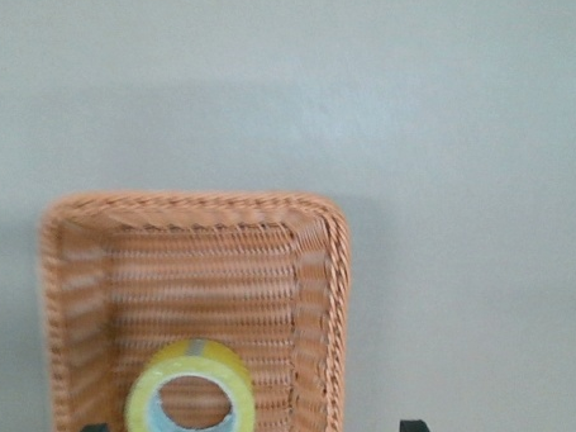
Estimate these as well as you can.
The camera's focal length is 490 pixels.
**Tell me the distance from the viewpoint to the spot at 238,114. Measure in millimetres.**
430

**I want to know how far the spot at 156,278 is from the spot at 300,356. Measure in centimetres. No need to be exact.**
15

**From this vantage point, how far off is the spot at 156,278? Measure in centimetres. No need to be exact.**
44

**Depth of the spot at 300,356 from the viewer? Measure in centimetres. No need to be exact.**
44

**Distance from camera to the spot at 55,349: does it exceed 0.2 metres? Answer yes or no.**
yes

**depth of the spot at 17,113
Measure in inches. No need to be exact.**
16

